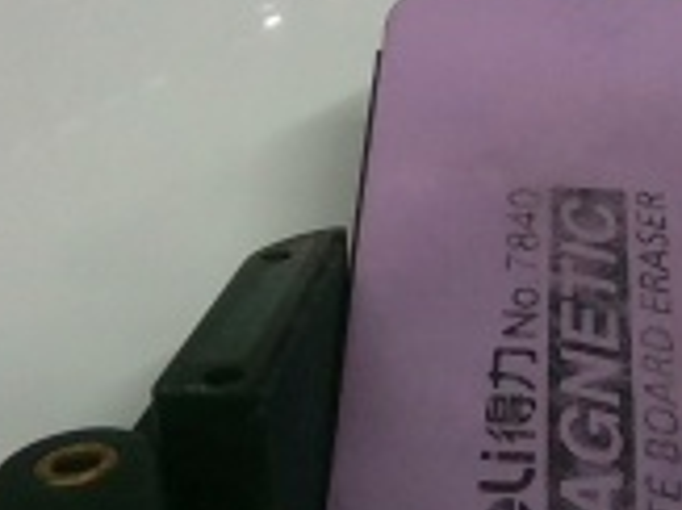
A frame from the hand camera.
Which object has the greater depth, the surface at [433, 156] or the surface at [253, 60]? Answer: The surface at [253, 60] is the more distant one.
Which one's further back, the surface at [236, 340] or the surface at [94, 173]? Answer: It would be the surface at [94, 173].
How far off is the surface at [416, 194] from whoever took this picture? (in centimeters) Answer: The surface at [416, 194] sits about 9.3 centimeters away.
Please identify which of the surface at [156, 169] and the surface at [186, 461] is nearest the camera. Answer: Going with the surface at [186, 461].
